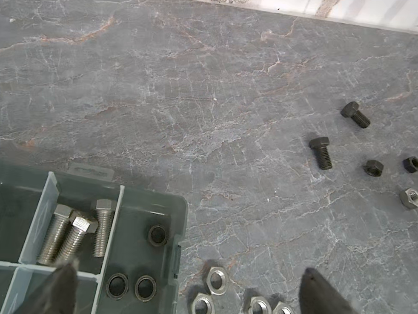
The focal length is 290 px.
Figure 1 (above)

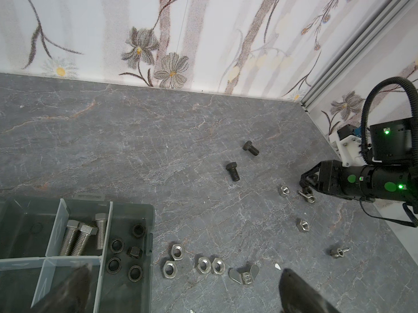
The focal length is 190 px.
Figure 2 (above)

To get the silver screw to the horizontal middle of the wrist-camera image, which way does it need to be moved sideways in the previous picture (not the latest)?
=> right
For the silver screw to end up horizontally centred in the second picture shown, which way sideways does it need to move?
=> right
